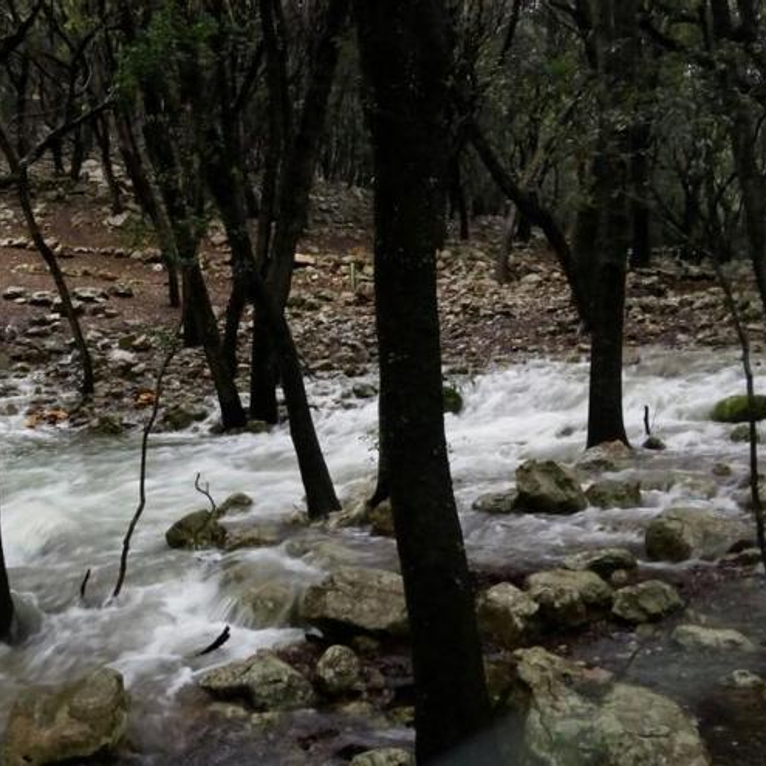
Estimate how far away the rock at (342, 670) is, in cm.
452.7
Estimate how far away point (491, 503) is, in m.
7.398
